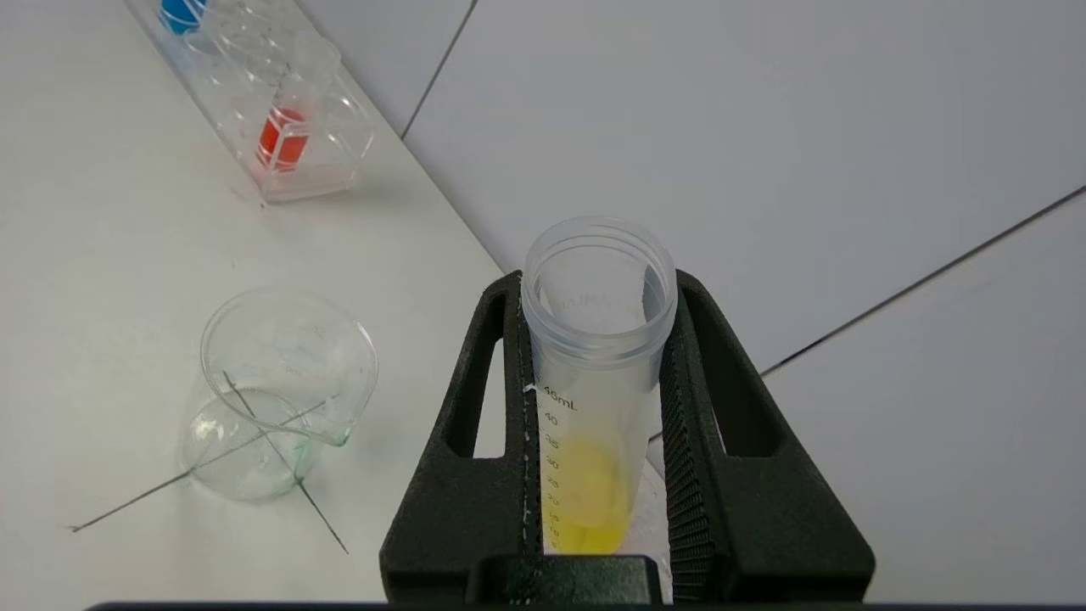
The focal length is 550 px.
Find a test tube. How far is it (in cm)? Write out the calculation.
Pixel: (310, 53)
Opposite edges: (277, 170), (319, 36)
Size in the image = √((319 - 277)² + (170 - 36)²) = 140 px
Real size ≈ 10.0 cm
Depth = focal length · real size / size in the image = 550 · 10.0 / 140 = 39.3 cm
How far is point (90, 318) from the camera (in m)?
0.312
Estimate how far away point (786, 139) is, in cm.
37.3
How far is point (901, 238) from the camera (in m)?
0.353
